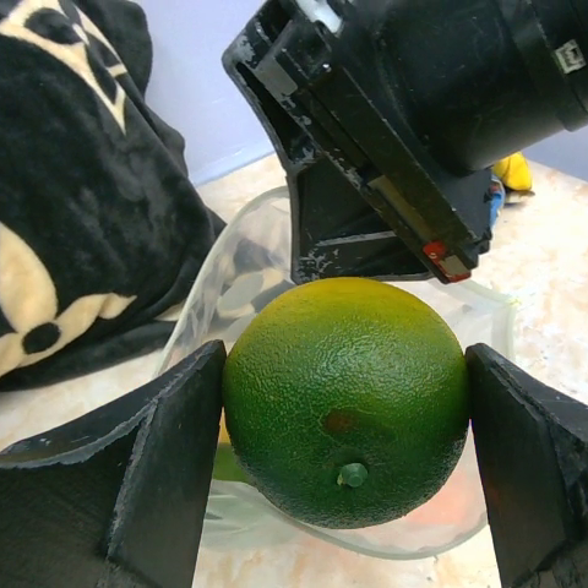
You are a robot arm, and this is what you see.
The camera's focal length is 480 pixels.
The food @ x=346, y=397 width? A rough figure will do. Around 6 cm across.
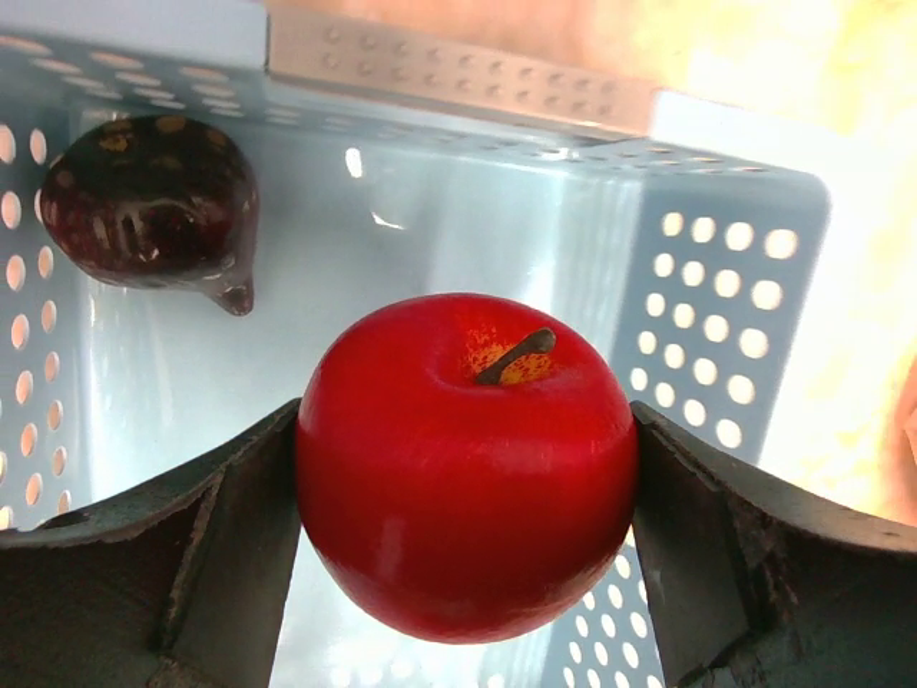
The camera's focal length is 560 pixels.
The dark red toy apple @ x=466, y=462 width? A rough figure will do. Around 7 cm across.
